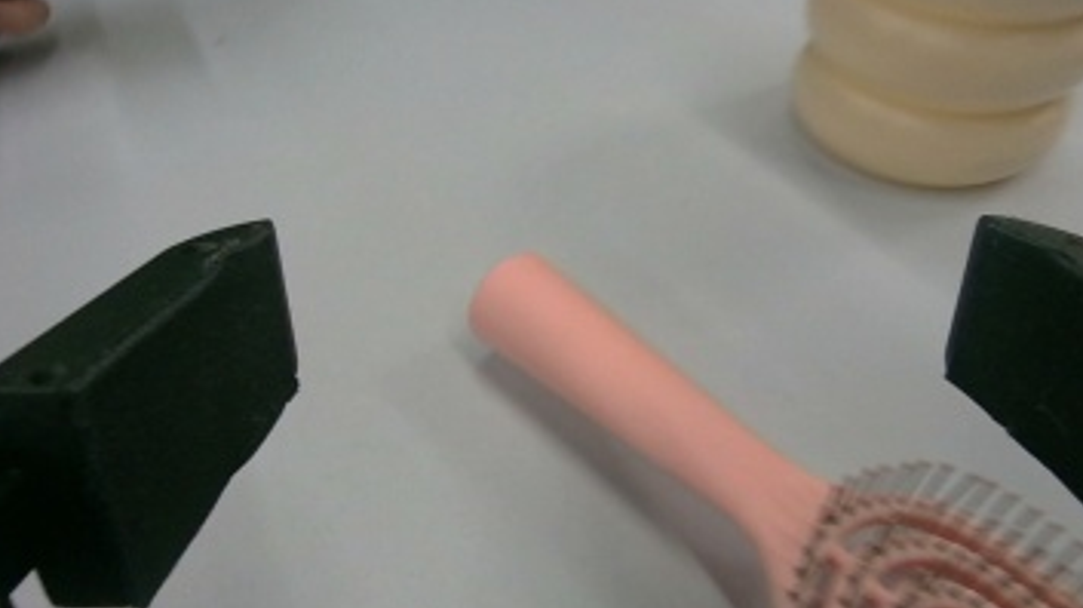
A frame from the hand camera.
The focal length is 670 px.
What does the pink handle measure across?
Approximately 2.1 centimetres.

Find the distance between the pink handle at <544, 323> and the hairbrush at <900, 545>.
Just about 9.6 centimetres.

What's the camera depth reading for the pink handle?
Around 17.9 centimetres.

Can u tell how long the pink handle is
Around 10.2 centimetres, longest side.

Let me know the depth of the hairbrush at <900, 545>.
13.7 centimetres from the camera.

